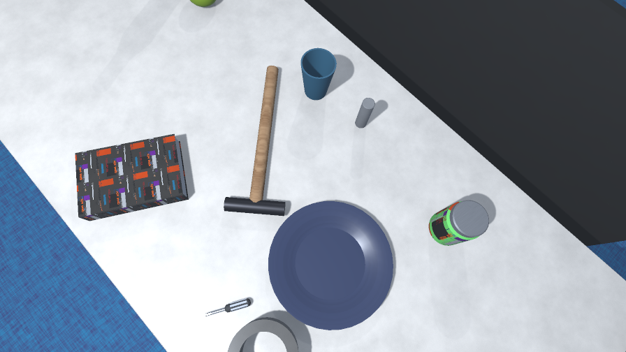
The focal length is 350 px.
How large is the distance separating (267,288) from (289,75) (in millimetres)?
439

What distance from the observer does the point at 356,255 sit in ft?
2.117

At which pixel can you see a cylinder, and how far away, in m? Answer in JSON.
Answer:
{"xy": [365, 112], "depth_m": 0.665}

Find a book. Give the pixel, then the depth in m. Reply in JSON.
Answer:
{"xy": [130, 177], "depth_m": 0.635}

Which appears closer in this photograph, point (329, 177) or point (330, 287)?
point (330, 287)

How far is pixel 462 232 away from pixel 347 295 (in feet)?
0.732

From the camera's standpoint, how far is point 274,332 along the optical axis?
21.96 inches

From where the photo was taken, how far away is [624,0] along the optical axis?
1.944m

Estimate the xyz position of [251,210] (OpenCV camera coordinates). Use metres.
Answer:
(-0.112, 0.063, 0.642)

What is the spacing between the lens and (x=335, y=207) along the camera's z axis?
0.658 m

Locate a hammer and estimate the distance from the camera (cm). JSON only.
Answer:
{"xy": [260, 158], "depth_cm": 67.0}

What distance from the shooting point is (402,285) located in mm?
637

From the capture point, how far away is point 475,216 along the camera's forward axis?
1.879 ft

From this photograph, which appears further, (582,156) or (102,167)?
(582,156)

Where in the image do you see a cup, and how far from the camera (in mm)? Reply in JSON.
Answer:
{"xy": [317, 68], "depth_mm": 716}

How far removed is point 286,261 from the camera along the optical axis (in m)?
0.630

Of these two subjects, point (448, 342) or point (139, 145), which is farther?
point (139, 145)

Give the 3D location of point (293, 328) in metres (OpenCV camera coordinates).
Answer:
(-0.033, 0.263, 0.605)

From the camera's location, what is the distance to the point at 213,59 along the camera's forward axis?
2.496 ft

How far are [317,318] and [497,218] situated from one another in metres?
0.394

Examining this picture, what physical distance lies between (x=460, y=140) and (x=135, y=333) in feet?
4.287
